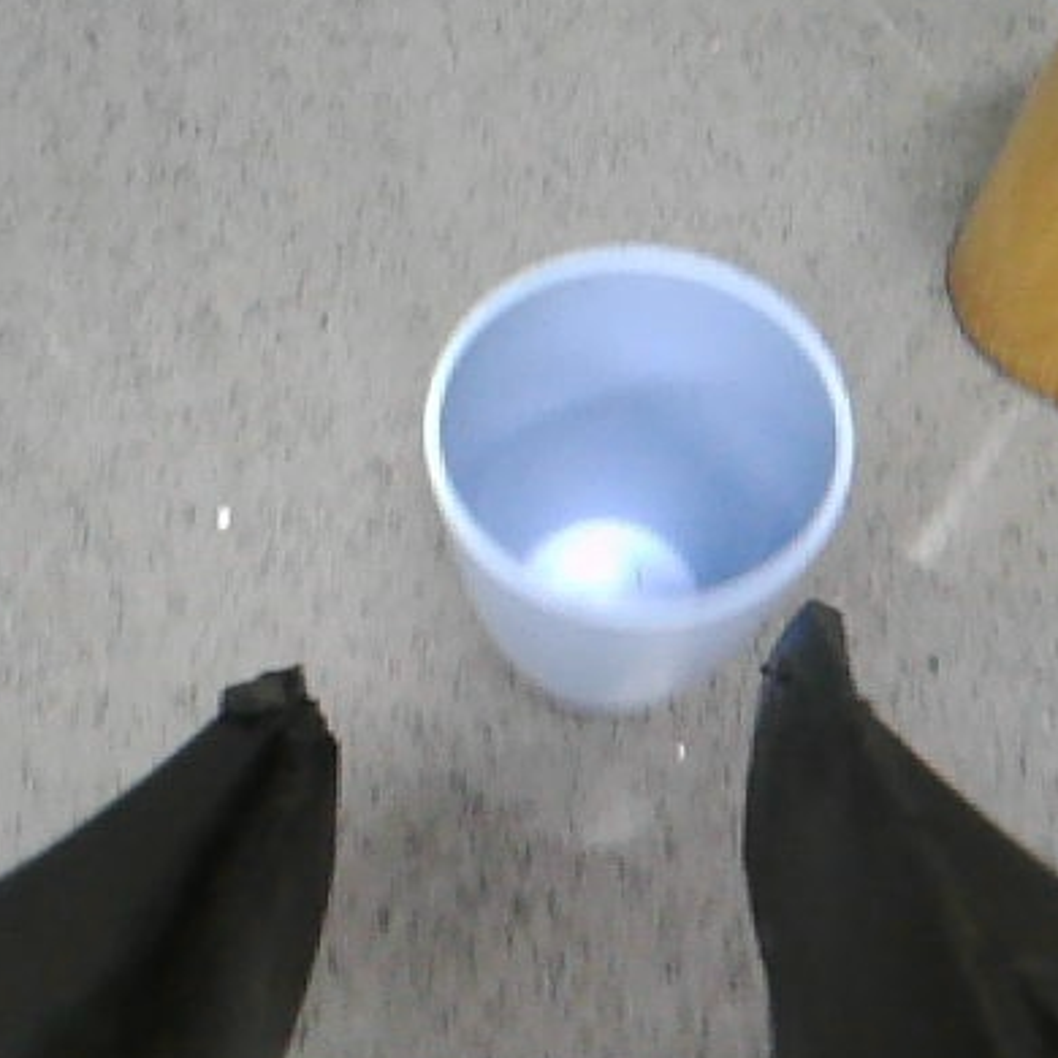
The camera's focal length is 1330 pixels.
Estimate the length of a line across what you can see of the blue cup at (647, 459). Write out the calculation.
Physical size ≈ 7.8 cm
Endpoints: (457, 549), (840, 369)
Size in the image = √((840 - 457)² + (549 - 369)²) = 423 px
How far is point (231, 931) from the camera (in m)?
0.091
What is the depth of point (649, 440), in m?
0.307
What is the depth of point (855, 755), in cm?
10.3
